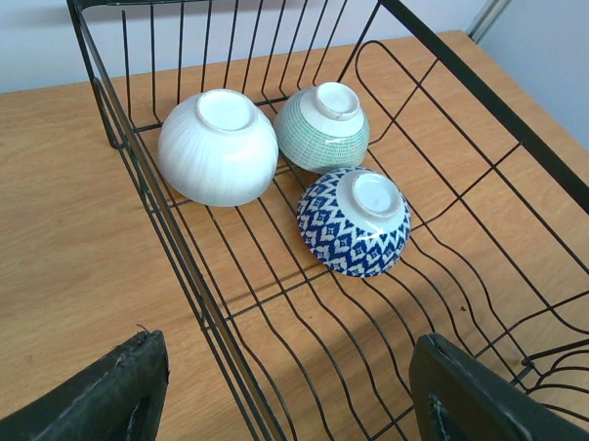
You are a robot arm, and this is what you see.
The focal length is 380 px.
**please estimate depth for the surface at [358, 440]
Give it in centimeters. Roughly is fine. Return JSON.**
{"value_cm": 31}

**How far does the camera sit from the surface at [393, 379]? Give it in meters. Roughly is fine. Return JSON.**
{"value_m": 0.34}

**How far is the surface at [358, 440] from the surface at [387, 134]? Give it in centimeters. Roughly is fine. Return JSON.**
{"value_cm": 37}

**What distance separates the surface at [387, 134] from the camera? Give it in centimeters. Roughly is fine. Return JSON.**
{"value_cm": 52}

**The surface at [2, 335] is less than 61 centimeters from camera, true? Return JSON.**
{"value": true}

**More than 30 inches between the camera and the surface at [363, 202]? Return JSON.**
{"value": false}

